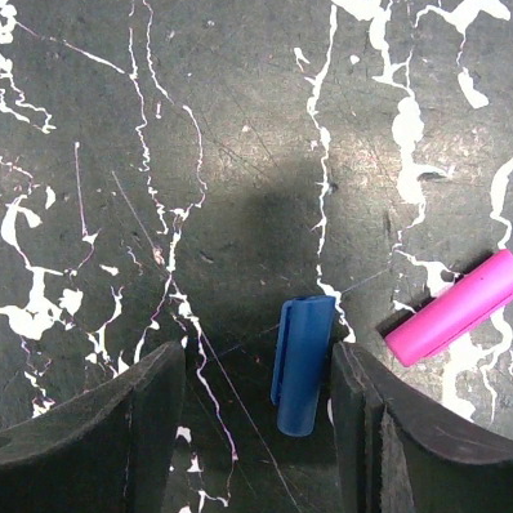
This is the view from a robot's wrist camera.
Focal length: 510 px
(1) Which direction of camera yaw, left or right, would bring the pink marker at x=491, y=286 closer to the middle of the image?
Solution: right
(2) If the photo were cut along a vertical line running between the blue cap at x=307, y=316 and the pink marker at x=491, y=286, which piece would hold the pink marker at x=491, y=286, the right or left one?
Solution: right
